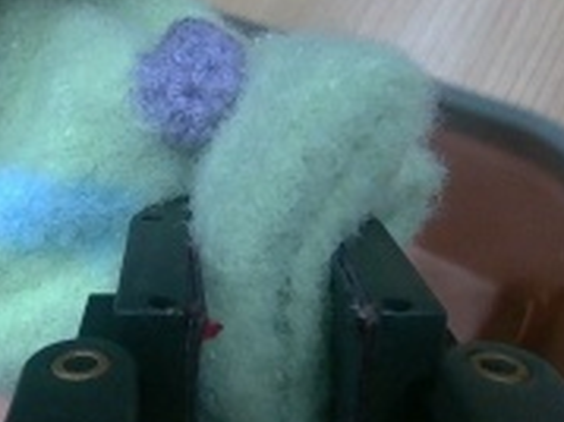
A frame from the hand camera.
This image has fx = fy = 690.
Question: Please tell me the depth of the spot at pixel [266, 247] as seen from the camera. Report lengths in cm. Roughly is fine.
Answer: 9

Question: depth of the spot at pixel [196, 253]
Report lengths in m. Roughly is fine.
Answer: 0.09

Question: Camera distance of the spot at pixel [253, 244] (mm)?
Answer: 86

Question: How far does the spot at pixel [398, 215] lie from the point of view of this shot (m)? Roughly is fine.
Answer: 0.10

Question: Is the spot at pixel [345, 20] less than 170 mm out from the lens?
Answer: no

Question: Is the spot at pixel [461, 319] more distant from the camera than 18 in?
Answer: no

